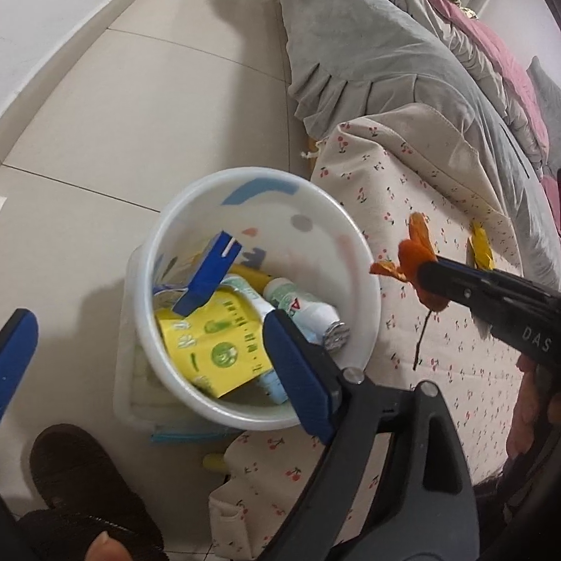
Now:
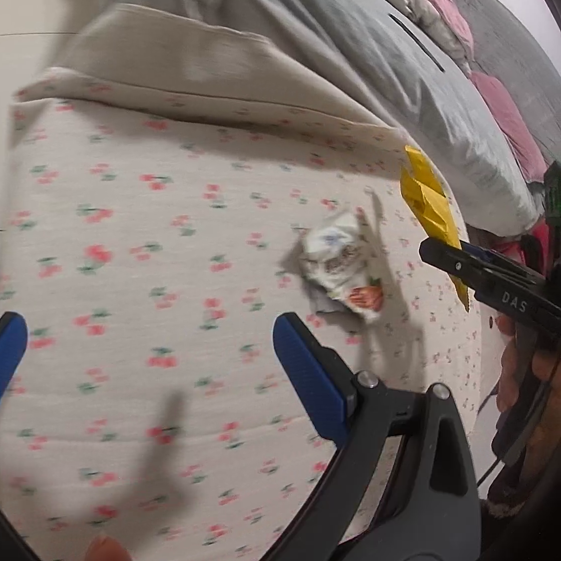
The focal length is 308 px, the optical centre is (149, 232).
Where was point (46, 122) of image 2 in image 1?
[381, 159]
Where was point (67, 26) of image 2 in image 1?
[243, 59]
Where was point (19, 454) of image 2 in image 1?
[387, 374]
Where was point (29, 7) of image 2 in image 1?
[204, 27]
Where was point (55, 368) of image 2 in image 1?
[406, 312]
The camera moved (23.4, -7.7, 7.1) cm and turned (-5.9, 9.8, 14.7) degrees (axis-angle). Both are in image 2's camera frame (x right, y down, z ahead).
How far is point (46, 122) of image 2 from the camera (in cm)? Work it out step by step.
Same point in image 1: (381, 159)
Lens distortion: too large to triangulate
Depth ≈ 19.3 cm
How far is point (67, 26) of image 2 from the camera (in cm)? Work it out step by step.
Same point in image 1: (243, 59)
Lens distortion: too large to triangulate
Depth ≈ 70.6 cm
